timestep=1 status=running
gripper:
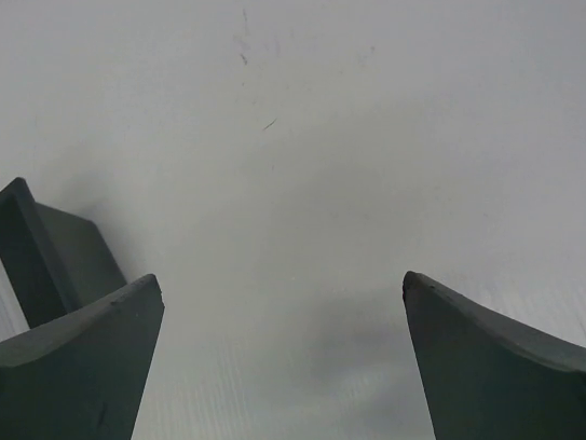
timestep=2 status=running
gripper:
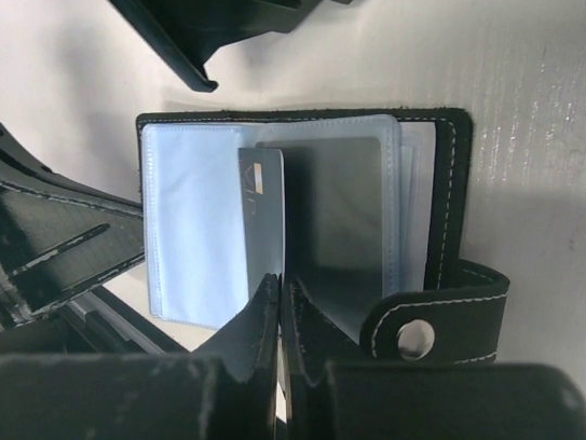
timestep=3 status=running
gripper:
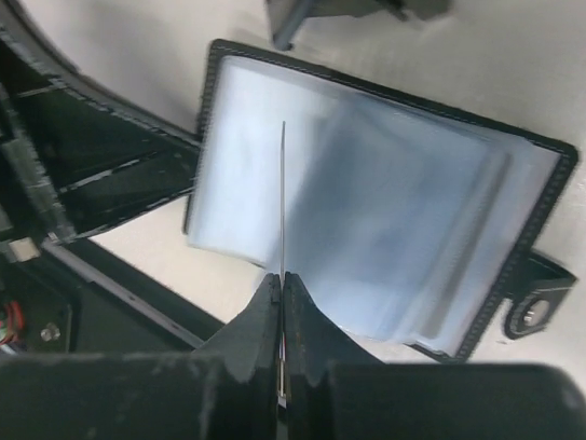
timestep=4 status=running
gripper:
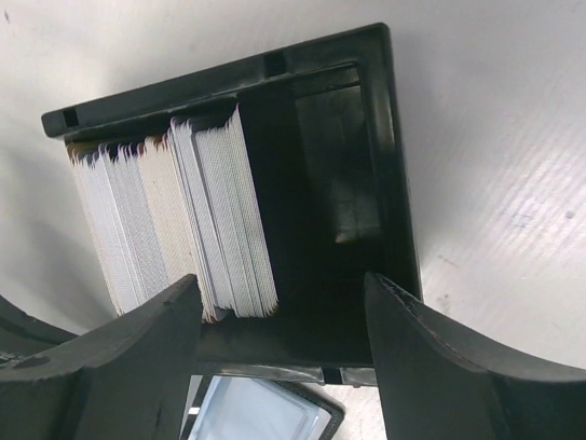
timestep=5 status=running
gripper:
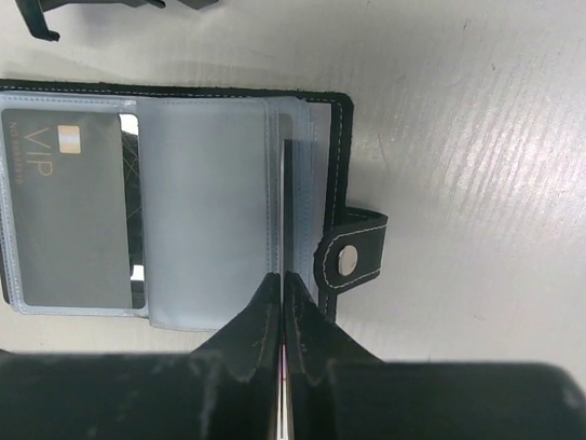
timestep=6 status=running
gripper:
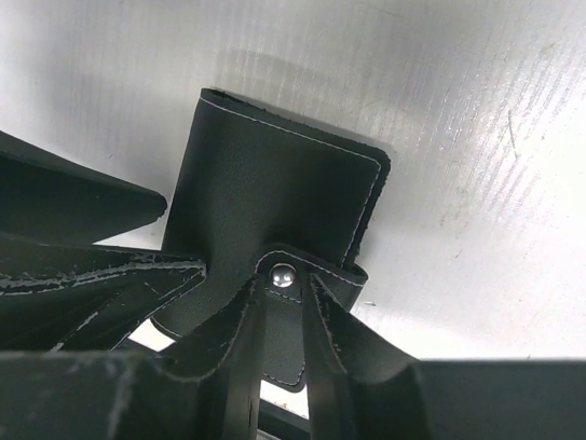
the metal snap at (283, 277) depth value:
166 millimeters
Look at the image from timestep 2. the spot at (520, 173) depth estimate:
107 millimeters
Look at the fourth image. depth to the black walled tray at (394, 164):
138 millimeters
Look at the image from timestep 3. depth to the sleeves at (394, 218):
184 millimeters
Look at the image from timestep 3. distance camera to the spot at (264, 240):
207 millimeters
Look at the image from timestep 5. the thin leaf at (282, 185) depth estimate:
153 millimeters
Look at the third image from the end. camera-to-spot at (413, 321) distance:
98 millimeters
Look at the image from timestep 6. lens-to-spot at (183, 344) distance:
85 millimeters
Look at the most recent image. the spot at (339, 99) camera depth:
156 millimeters
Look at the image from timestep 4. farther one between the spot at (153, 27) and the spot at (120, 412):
The spot at (153, 27)
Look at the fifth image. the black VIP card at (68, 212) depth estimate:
174 millimeters
